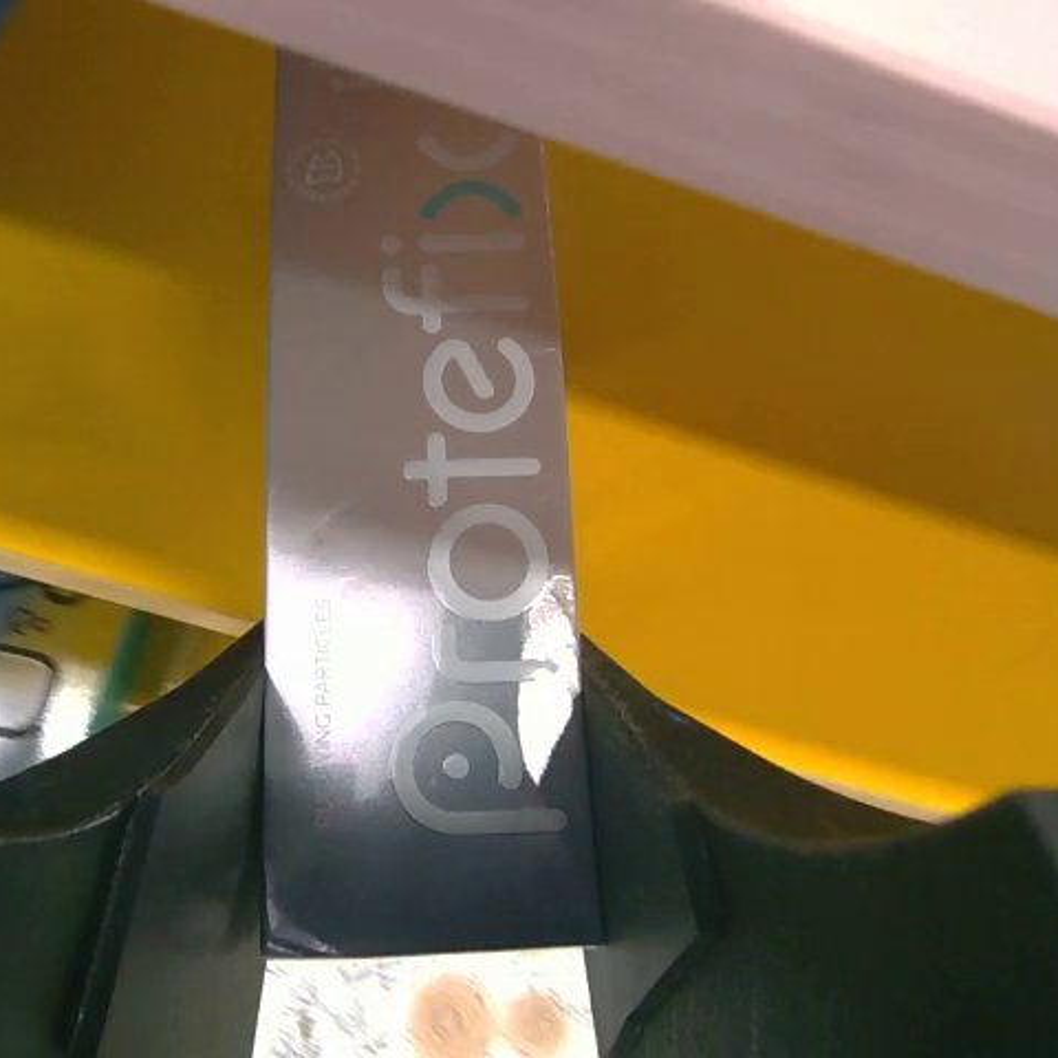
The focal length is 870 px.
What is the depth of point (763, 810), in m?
0.071
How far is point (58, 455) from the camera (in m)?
0.160
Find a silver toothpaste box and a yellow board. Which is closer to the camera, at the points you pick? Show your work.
Silver toothpaste box: at (428, 803), depth ≈ 10.8 cm
Yellow board: at (862, 483), depth ≈ 19.5 cm
Depths: 10.8 < 19.5
Closer to the camera: silver toothpaste box
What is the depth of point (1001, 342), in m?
0.218
